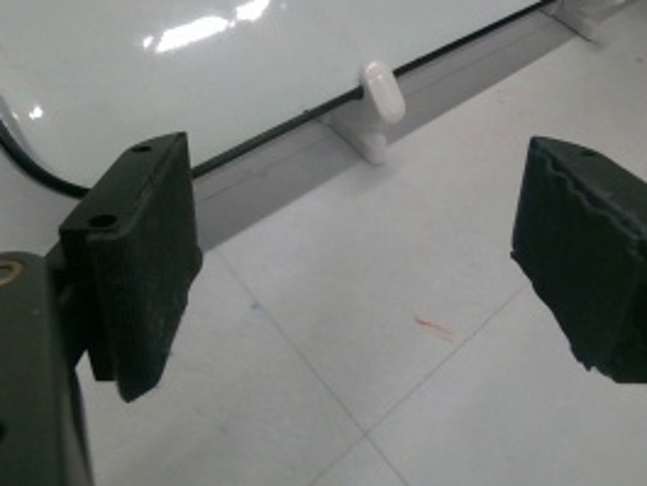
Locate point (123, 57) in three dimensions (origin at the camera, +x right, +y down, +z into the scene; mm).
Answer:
(-53, -50, 139)

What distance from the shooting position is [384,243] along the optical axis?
0.19 metres

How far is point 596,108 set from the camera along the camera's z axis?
0.25 meters

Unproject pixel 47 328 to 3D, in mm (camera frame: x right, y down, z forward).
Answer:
(-35, 11, 68)

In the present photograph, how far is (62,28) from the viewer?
0.430ft

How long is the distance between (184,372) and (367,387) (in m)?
0.05

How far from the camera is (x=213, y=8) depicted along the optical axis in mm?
152

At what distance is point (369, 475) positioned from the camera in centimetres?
14.4

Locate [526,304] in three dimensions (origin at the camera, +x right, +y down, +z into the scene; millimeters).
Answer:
(70, 21, 184)

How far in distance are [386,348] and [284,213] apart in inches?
2.29

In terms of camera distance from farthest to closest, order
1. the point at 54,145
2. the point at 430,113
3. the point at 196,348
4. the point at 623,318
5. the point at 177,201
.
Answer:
the point at 430,113 → the point at 196,348 → the point at 54,145 → the point at 177,201 → the point at 623,318

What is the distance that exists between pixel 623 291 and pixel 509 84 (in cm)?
19.7

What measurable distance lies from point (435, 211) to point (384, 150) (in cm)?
3.1

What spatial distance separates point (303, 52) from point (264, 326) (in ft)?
0.29

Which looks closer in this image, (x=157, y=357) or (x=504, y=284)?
(x=157, y=357)

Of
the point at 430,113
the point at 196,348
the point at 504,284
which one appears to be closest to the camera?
the point at 196,348

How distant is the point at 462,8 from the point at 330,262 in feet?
0.39

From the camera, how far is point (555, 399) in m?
0.17

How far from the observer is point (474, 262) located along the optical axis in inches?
7.46

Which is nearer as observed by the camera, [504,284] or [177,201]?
[177,201]

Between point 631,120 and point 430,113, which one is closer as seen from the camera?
point 430,113

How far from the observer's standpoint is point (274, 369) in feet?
0.51

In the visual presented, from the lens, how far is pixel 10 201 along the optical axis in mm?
169
